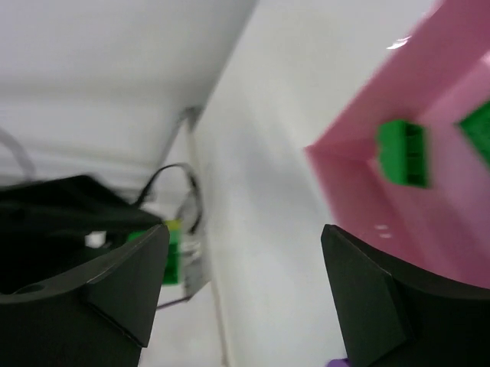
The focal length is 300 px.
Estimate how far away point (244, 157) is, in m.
0.466
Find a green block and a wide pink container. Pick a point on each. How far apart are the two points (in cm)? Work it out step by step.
Green block: at (400, 139), depth: about 20.9 cm
Wide pink container: at (434, 79), depth: about 20.2 cm
Difference across the image: about 4.4 cm
Depth difference = 20.9 - 20.2 = 0.7 cm
Distance = sqrt(difference across the image^2 + depth difference^2) = sqrt(4.4^2 + 0.7^2) = 4.5 cm
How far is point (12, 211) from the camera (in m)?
0.171
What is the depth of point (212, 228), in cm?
53.9
